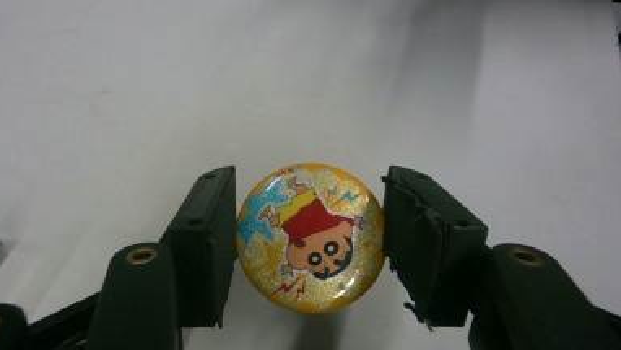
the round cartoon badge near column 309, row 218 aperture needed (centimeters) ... 3.6
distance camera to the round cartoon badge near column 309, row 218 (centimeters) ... 9.0
